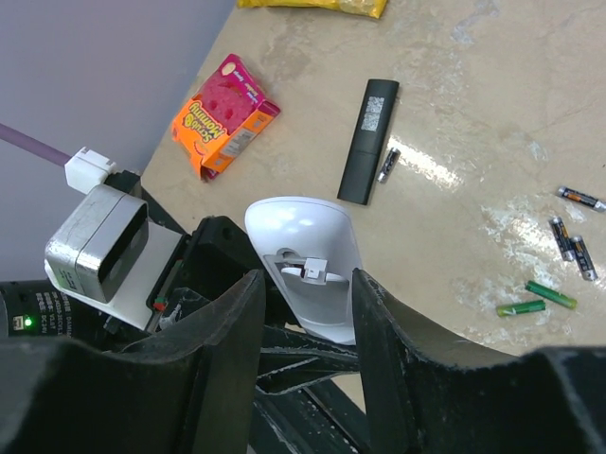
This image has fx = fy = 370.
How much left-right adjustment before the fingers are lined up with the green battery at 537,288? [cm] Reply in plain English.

From here, 22.2 centimetres to the right.

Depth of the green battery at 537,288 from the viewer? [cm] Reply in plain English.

Approximately 36.0 centimetres.

